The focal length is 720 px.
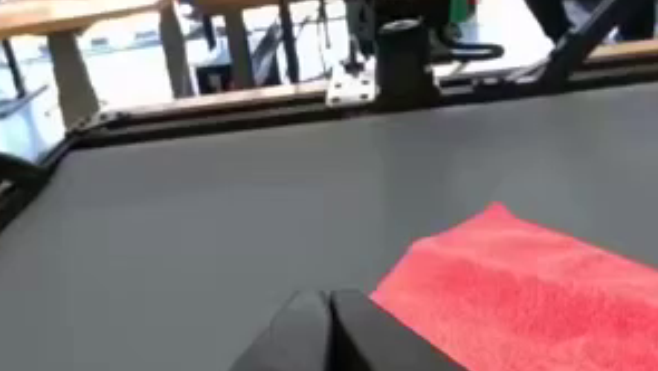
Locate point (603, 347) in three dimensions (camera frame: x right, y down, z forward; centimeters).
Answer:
(13.2, 7.9, 36.3)

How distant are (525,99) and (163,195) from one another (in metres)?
0.38

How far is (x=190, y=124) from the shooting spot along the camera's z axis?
0.81 metres

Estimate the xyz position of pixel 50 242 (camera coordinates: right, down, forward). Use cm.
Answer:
(-22.7, 4.6, 56.7)

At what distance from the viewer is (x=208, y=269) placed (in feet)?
1.62

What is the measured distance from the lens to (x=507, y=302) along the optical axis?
1.339ft

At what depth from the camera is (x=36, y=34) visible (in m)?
1.83

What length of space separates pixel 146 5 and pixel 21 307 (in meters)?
1.50

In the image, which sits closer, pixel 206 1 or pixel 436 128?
pixel 436 128

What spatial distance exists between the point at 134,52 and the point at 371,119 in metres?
2.54

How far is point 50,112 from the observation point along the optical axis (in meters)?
3.41

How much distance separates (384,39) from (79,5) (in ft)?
4.84

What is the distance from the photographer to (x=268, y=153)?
0.70 meters

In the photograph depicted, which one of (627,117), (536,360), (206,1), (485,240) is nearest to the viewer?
(536,360)

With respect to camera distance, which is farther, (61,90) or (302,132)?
(61,90)

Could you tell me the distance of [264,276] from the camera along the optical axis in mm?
475

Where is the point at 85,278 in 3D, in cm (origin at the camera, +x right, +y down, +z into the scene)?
(-17.4, 6.6, 50.0)

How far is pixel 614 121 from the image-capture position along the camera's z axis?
26.15 inches

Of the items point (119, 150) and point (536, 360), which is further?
point (119, 150)

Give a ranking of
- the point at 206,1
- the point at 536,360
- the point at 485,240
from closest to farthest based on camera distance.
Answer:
the point at 536,360 → the point at 485,240 → the point at 206,1

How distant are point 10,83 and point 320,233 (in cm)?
365.4

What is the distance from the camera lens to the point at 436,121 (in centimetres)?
72.5

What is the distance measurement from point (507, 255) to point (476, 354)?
0.10m
